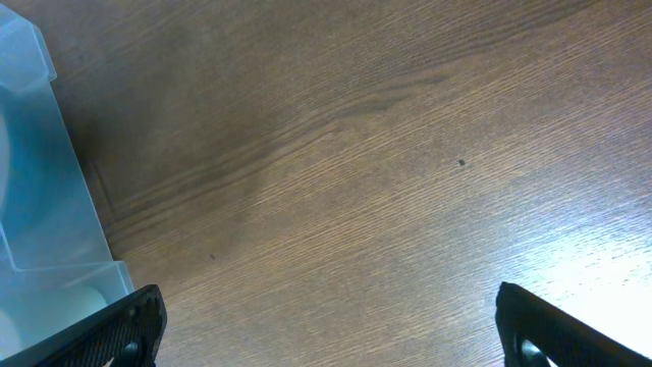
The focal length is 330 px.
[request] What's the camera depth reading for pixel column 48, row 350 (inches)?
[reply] 2.5 in
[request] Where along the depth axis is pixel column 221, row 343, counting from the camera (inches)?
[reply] 11.7 in
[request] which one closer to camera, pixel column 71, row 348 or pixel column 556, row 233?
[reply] Pixel column 71, row 348
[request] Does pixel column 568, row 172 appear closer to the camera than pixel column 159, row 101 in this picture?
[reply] Yes
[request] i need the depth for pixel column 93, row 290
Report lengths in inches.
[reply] 11.3 in
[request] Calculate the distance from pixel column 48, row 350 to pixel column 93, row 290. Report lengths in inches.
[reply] 10.9 in
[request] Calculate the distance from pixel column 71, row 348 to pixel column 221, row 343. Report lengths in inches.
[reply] 10.3 in
